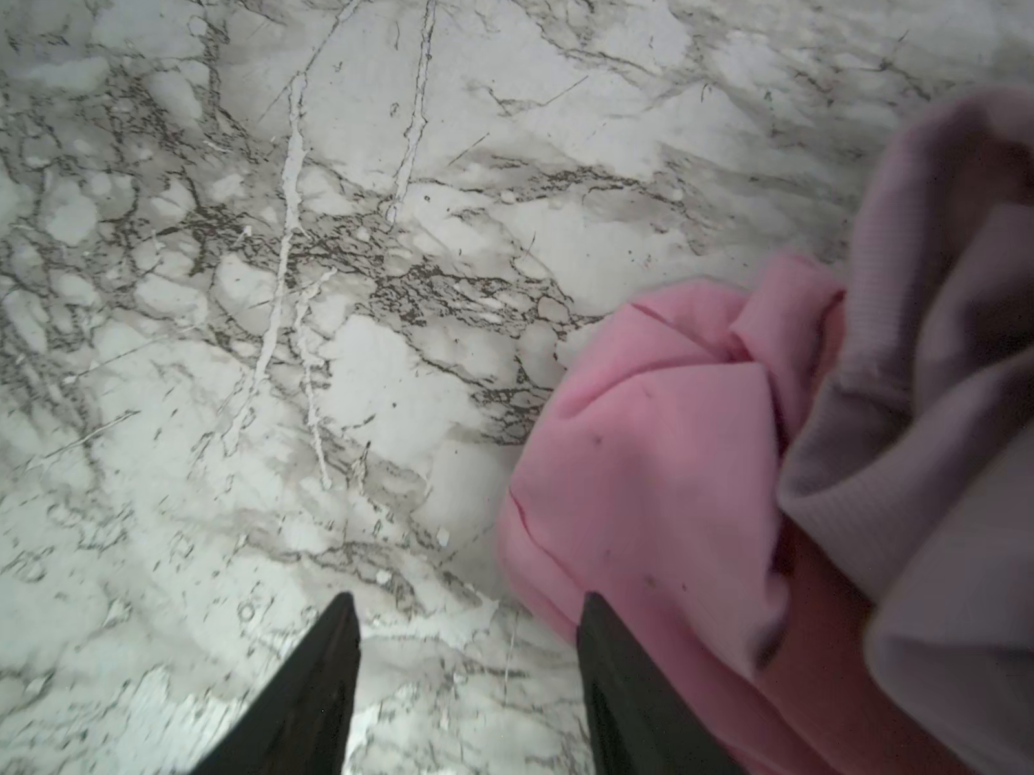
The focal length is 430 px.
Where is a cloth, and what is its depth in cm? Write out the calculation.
Location: (944, 482)
Edge pixels: (944, 104), (944, 742)
Size in pixels = 742 - 104 = 638 px
Physical size ≈ 11.4 cm
Distance = focal length · physical size / size in pixels = 430 · 11.4 / 638 = 7.7 cm
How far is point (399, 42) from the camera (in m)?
0.194
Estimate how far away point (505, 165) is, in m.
0.178
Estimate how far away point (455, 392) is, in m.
0.159
